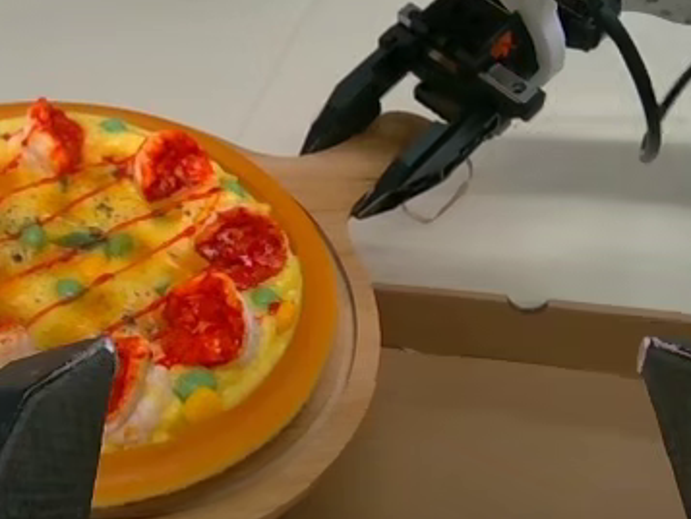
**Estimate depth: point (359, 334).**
Roughly 10.3 in from the viewpoint.

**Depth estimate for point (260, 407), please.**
It's 8.7 in away.

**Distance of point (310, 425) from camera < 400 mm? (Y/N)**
Y

